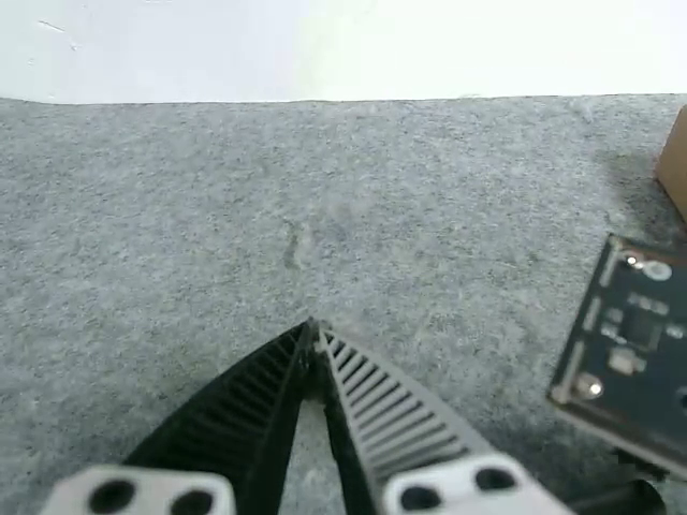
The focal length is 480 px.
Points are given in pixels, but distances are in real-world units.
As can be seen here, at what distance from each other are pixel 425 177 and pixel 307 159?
97mm

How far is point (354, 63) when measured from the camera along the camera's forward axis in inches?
17.14

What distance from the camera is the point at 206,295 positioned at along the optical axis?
0.937 feet

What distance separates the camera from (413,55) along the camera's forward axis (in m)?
0.424

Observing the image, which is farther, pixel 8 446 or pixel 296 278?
pixel 296 278

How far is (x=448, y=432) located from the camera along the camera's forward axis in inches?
3.45

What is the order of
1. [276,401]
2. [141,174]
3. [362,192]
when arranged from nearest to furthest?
[276,401] < [362,192] < [141,174]

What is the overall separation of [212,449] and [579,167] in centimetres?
34.4

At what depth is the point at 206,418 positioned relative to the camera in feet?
0.301

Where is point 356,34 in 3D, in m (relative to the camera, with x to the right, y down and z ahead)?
(0.012, -0.192, 0.417)

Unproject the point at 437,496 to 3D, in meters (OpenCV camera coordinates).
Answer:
(0.014, 0.035, 0.071)

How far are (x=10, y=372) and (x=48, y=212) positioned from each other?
0.491 ft

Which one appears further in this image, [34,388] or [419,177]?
[419,177]

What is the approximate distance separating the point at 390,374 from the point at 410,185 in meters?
0.260

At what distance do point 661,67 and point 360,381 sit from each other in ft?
1.450

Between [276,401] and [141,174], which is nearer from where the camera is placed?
[276,401]

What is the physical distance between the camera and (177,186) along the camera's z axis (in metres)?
0.375

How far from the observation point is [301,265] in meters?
0.298

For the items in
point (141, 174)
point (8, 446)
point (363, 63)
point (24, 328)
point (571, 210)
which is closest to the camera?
point (8, 446)

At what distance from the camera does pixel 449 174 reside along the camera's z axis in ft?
1.175

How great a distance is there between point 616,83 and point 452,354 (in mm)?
325

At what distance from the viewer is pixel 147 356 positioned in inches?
10.07

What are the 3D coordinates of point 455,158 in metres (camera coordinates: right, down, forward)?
(0.087, -0.077, 0.373)
